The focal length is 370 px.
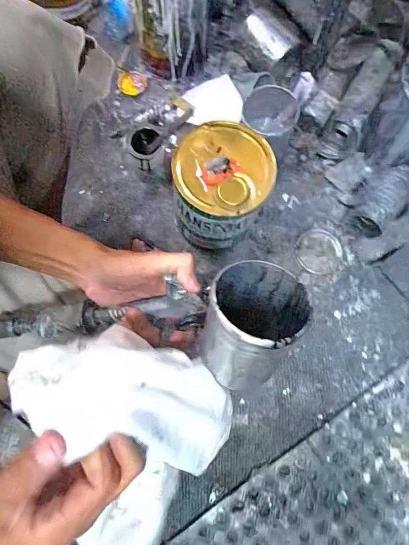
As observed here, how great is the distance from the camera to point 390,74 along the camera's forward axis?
66.5 cm

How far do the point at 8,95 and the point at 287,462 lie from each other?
2.269 feet

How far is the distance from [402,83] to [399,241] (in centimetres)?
28.0

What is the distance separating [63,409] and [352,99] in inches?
28.62

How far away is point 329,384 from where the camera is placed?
0.702m

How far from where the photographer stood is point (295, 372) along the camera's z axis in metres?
0.713

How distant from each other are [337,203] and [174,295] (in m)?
0.541

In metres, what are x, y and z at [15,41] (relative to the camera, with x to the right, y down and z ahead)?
(-0.175, -0.214, 0.340)

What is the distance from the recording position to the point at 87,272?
1.210ft

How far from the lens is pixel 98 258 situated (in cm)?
35.3

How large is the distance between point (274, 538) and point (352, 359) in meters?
0.346

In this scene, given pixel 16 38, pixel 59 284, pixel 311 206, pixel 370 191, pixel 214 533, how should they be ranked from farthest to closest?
pixel 311 206 > pixel 370 191 > pixel 214 533 > pixel 59 284 > pixel 16 38

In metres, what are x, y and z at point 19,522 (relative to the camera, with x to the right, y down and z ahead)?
(-0.110, 0.149, 0.216)

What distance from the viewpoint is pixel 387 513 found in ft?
2.105

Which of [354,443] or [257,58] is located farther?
[257,58]

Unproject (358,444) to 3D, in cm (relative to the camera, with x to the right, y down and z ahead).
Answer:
(28.1, 31.5, 66.9)

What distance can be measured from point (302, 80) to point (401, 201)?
305 mm

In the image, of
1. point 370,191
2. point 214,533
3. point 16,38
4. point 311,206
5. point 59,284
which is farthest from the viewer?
point 311,206

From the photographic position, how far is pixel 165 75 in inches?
33.65

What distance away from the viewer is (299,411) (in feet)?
2.277

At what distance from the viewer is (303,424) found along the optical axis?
685 millimetres
